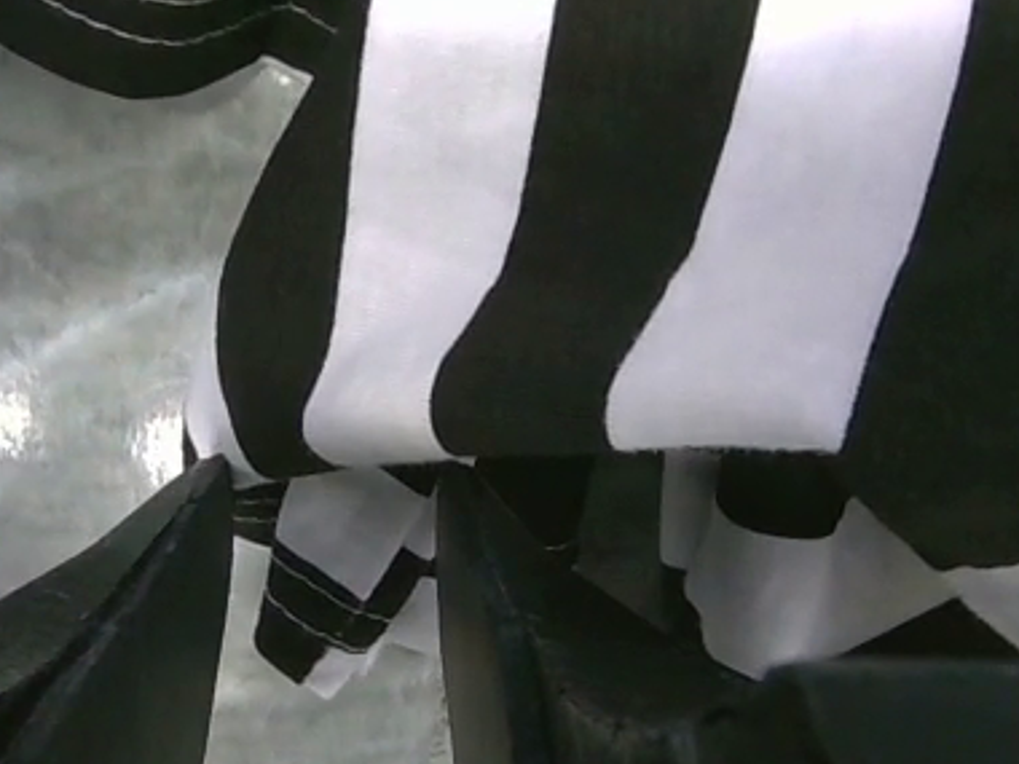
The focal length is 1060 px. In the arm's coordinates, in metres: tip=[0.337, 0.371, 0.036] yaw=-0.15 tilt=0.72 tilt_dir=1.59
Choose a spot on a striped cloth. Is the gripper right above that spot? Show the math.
Striped cloth: pixel (749, 130)
Going straight down, the gripper lands at: (335, 482)
Error right in the picture ~ 0.048 m
Error up in the picture ~ 0.048 m
Picture right, in the arm's axes = (cos(yaw), sin(yaw)) = (cos(-0.15), sin(-0.15)) = (0.989, -0.149)
Picture up, in the arm's axes = (-sin(yaw), cos(yaw)) = (0.149, 0.989)
Move = error right * picture right + error up * picture up = 0.048 * (0.989, -0.149) + 0.048 * (0.149, 0.989) = (0.055, 0.040) m
Goal = tip + move = (0.337, 0.371) + (0.055, 0.040) = (0.392, 0.411) m
Distance to move = sqrt(0.055**2 + 0.040**2) = 0.068 m
Lined up (within 0.02 m)? 0.068 >= 0.02, so no
